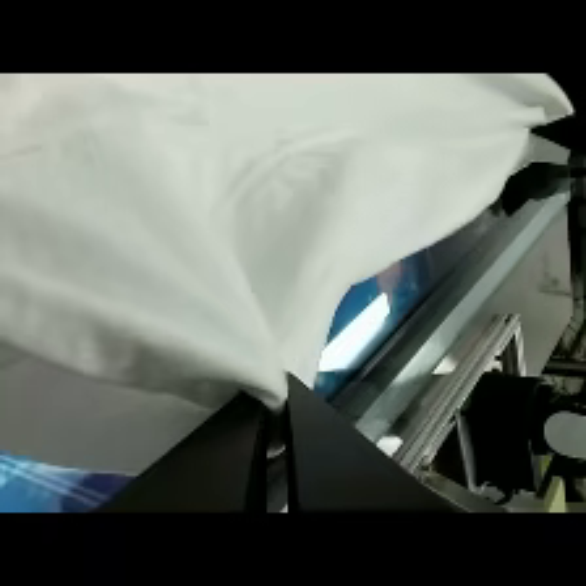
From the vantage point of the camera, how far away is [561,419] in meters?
0.73

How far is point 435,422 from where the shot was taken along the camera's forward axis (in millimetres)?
723

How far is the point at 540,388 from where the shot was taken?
766 millimetres

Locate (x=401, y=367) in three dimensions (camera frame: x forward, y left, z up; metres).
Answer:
(0.669, -0.136, -0.068)

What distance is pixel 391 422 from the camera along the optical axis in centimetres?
65.3

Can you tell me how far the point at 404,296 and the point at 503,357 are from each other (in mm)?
296

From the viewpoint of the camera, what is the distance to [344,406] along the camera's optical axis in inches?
23.65

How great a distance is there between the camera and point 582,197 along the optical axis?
1.19 m

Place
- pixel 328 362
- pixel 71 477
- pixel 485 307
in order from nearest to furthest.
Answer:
pixel 71 477 < pixel 328 362 < pixel 485 307

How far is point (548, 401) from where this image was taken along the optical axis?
75.2 centimetres

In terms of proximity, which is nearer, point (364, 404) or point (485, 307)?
point (364, 404)

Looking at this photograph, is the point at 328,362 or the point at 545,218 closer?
the point at 328,362

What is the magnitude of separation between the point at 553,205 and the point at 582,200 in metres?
0.19

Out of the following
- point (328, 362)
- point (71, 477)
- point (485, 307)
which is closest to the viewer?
point (71, 477)

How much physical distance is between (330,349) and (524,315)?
0.52m

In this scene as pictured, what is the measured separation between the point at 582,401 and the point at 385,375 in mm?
263

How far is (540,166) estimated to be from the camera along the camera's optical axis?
0.90 metres

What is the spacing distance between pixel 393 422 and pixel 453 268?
23.3 centimetres

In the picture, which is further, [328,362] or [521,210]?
[521,210]

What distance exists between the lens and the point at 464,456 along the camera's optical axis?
77.4 cm

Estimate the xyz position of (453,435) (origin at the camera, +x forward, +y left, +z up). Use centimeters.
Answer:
(75.4, -21.7, -15.9)

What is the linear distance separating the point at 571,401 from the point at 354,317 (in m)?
0.32

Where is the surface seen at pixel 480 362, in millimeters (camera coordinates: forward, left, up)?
(813, -268, -76)
